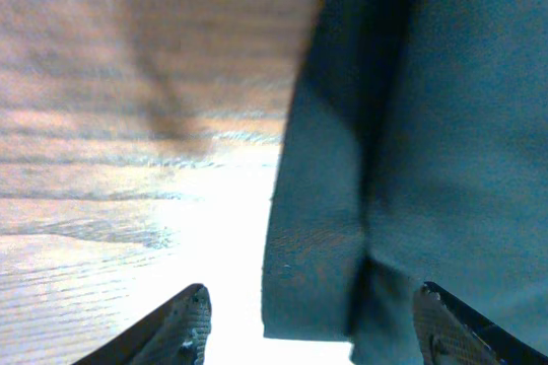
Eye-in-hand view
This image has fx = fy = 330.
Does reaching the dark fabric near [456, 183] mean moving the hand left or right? right
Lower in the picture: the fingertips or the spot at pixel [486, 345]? the spot at pixel [486, 345]
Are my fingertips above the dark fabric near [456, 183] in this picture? no
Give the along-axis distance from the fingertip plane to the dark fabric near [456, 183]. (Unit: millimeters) 68 mm
